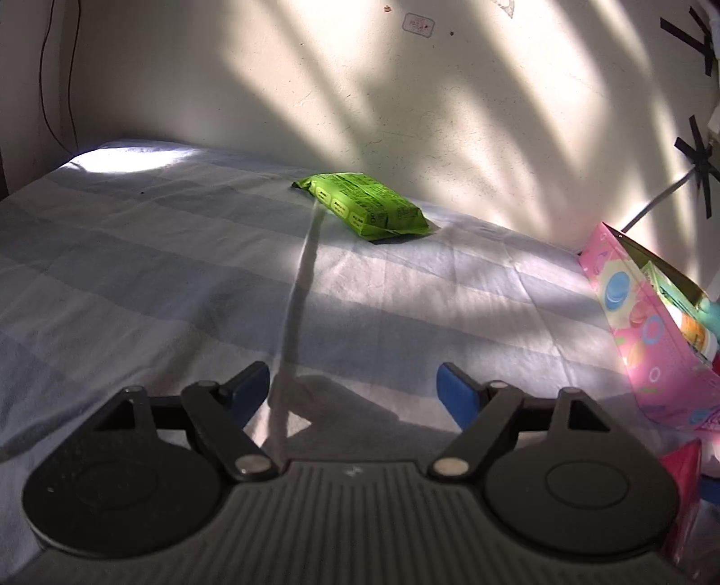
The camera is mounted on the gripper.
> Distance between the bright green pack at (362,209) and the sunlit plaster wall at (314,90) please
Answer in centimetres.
18.9
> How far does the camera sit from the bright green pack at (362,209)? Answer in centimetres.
29.3
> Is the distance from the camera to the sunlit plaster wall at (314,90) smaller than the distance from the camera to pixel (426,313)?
No
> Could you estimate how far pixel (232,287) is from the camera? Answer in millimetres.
214
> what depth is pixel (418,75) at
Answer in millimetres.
329
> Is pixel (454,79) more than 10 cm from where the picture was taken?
Yes
